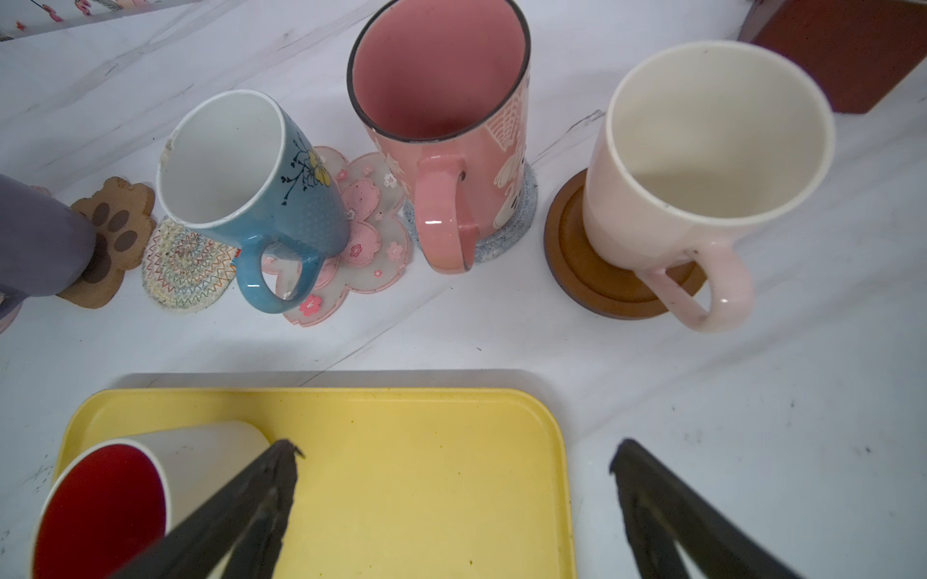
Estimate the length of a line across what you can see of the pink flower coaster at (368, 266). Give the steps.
True span ≈ 12.6 cm
Opposite edges: (342, 301), (371, 153)
Span in the image = √((371 - 342)² + (301 - 153)²) = 151 px
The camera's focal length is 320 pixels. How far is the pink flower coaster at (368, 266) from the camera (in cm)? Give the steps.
Depth = focal length × true span / span in the image = 320 × 12.6 / 151 = 26.7 cm
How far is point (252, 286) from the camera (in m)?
0.175
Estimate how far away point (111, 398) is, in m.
0.265
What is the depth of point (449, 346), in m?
0.236
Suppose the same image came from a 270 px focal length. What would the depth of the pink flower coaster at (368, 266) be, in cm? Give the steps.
Depth = focal length × true span / span in the image = 270 × 12.6 / 151 = 22.5 cm
